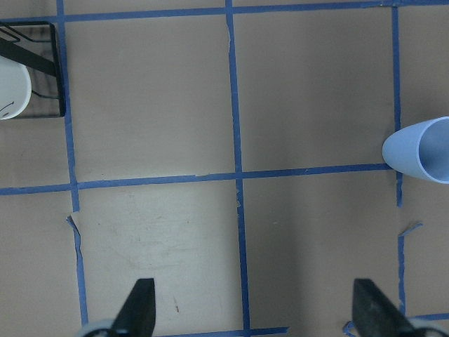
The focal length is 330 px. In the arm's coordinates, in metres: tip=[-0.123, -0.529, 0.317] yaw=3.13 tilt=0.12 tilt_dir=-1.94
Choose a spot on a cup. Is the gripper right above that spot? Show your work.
Cup: pixel (415, 150)
Going straight down, the gripper lands at: (228, 207)
Gap right in the image: about 0.220 m
Gap up in the image: about 0.076 m
Image right, in the arm's axes = (cos(yaw), sin(yaw)) = (cos(3.13), sin(3.13)) = (-1.000, 0.012)
Image up, in the arm's axes = (-sin(yaw), cos(yaw)) = (-0.012, -1.000)
Move = gap right * image right + gap up * image up = 0.220 * (-1.000, 0.012) + 0.076 * (-0.012, -1.000) = (-0.221, -0.073) m
Target = tip + move = (-0.123, -0.529) + (-0.221, -0.073) = (-0.344, -0.602) m
Length of the move = sqrt((-0.221)^2 + (-0.073)^2) = 0.233 m
Lined up (within 0.02 m)? 0.233 >= 0.02, so no
